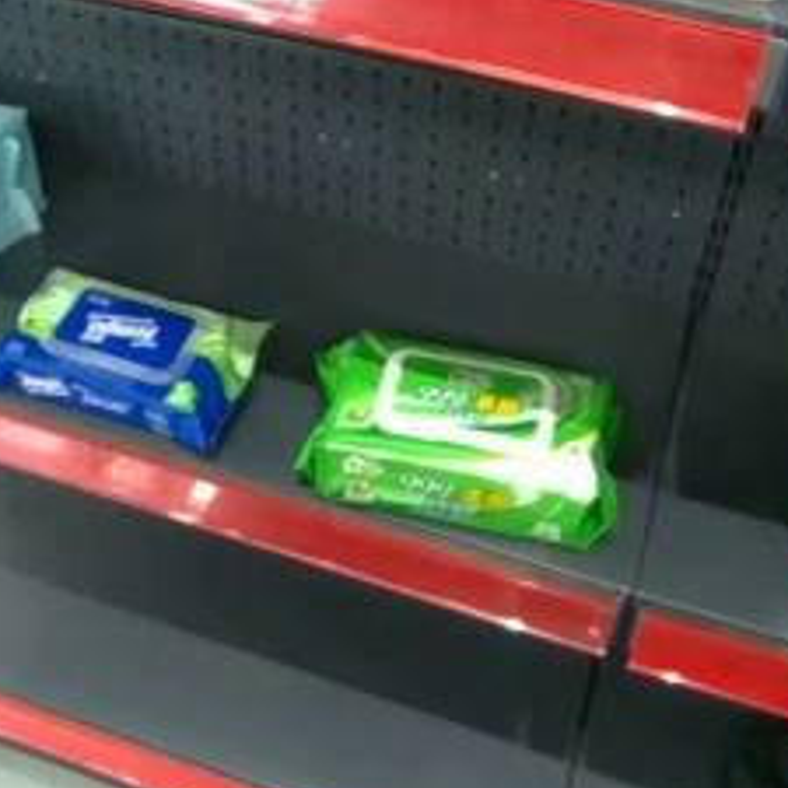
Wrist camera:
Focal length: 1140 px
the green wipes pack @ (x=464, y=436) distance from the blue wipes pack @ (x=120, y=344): 0.24m
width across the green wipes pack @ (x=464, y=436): 0.11m
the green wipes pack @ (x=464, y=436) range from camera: 0.69m
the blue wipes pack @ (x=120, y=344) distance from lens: 0.77m
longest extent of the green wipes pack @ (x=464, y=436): 0.17m
